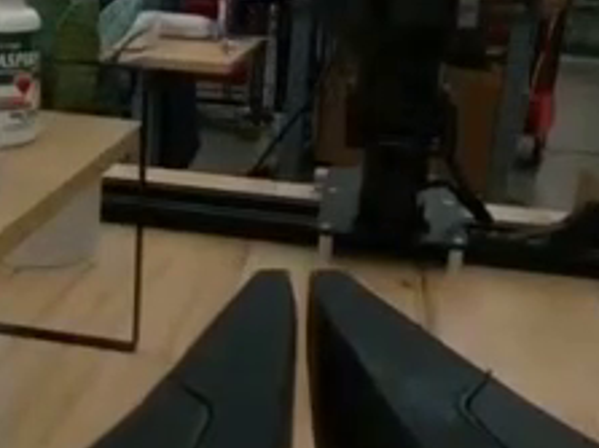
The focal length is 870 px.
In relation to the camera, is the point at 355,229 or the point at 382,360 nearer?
the point at 382,360

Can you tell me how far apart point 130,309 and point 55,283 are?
0.071 metres

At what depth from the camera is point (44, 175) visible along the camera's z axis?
0.381 m

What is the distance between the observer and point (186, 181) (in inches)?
35.26

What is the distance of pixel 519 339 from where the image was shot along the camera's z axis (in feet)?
2.053

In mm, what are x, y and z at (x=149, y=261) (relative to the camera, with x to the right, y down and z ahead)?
(-122, 30, 696)

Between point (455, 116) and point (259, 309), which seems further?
point (455, 116)

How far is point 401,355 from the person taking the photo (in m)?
0.082

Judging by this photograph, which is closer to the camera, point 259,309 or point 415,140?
point 259,309

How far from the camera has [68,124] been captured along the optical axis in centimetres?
48.0

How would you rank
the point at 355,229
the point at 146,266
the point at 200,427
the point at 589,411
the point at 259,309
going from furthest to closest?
the point at 355,229
the point at 146,266
the point at 589,411
the point at 259,309
the point at 200,427

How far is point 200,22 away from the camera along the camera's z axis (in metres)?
2.558

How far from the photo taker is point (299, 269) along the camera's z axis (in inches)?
27.85

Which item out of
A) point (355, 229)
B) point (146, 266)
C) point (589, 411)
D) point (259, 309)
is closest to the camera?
point (259, 309)

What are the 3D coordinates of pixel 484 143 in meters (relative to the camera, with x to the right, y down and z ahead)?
(0.569, -0.253, 2.742)

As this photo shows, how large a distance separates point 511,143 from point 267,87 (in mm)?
1054

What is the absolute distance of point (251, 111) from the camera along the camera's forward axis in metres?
3.619

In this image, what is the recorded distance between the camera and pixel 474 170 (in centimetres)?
278.8

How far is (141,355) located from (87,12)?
0.878ft

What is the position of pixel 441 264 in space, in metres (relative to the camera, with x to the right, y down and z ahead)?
(0.118, 0.033, 0.749)

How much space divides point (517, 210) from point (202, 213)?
1.092ft

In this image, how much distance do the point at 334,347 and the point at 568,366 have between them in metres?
0.536

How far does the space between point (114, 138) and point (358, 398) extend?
391 mm
